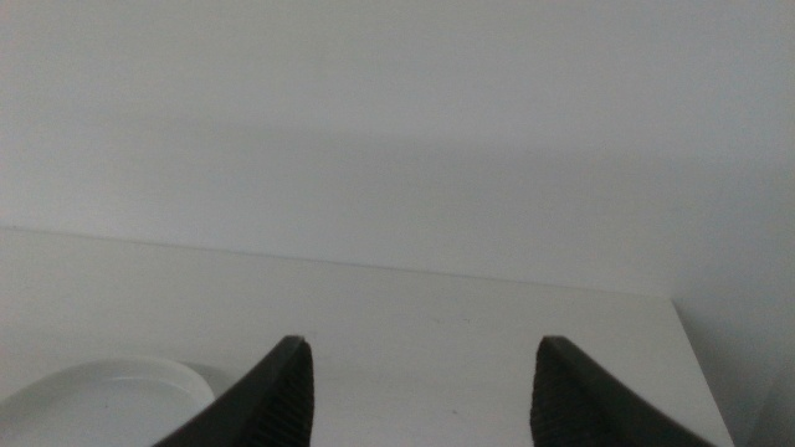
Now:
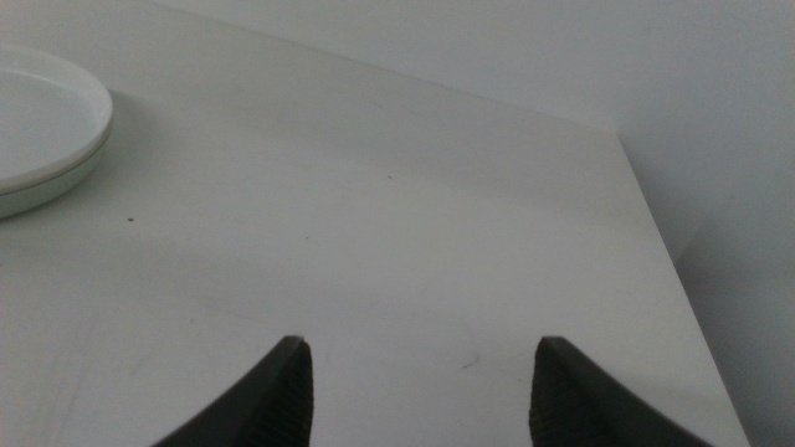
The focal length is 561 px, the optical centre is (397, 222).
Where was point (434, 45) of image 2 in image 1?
[481, 247]
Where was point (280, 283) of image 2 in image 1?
out of view
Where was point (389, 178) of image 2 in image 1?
[458, 414]
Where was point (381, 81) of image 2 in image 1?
[439, 288]
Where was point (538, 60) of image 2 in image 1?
[581, 246]
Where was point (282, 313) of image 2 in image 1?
out of view
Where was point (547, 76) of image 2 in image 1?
[593, 257]
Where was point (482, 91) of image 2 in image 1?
[534, 277]
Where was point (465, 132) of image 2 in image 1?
[523, 334]
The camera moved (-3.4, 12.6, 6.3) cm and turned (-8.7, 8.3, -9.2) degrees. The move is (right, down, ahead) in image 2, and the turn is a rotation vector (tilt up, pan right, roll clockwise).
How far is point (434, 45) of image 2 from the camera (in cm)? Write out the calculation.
In image 1: (481, 247)
Lens distortion: small
With the camera's turn undone = (481, 247) rotated by (8.7, -8.3, 9.2) degrees = (401, 169)
Disparity in y = 169 - 45 = 124 px
Pixels from centre = 169 - 222 = -53 px
Depth = (focal length * move down - pixels from centre * move ahead) / disparity = (561 * 12.6 - (-53) * 6.3) / 124 = (7068.6 - (-333.9)) / 124 = 7402.5 / 124 = 59.7 cm
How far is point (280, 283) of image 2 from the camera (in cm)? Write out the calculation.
In image 1: out of view, so can't triangulate
Depth: about 32.2 cm
